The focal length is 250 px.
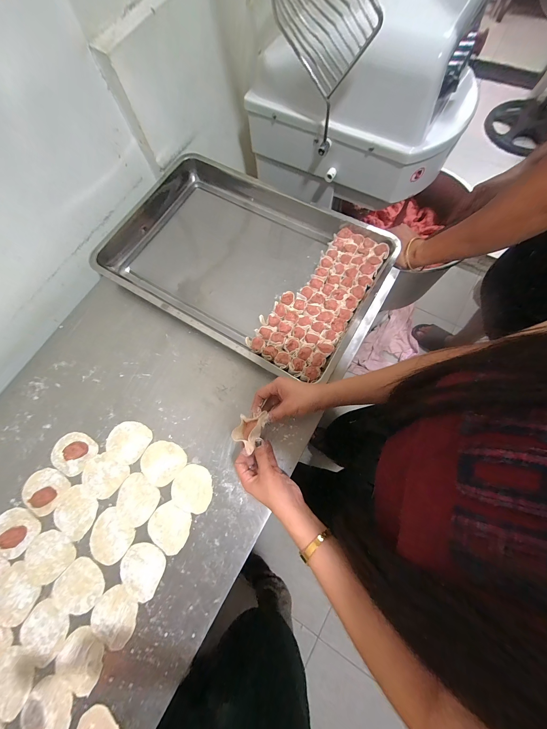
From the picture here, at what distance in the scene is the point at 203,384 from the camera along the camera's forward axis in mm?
508

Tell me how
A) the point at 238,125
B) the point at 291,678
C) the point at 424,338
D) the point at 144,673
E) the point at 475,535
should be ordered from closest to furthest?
the point at 475,535 < the point at 144,673 < the point at 291,678 < the point at 238,125 < the point at 424,338

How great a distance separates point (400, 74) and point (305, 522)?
2.691 ft

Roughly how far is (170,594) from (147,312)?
53.4 cm

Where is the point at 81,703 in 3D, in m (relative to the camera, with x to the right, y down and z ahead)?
(-0.289, 0.510, 0.374)

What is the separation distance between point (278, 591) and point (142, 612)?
0.745 meters

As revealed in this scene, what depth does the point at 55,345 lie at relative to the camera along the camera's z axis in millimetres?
548

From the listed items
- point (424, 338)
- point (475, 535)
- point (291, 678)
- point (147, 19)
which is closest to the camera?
point (475, 535)

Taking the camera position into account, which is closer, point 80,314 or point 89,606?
point 89,606

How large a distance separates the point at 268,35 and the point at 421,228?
2.392 feet

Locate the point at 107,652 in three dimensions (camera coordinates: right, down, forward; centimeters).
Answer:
(-26.1, 45.4, 39.2)

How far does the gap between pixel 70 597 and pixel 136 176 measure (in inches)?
33.95

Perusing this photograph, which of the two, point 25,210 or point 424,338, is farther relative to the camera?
point 424,338

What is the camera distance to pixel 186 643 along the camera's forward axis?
0.386 metres

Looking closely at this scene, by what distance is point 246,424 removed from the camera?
1.382 feet

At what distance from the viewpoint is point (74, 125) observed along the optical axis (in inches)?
19.06

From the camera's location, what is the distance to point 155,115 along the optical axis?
21.64 inches

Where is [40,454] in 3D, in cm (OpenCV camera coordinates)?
(-45.2, 17.4, 48.3)

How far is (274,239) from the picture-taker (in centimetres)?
60.3

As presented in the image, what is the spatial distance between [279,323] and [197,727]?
0.678 meters

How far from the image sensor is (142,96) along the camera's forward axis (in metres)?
0.512

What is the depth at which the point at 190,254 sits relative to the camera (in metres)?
0.616

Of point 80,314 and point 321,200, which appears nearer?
point 80,314
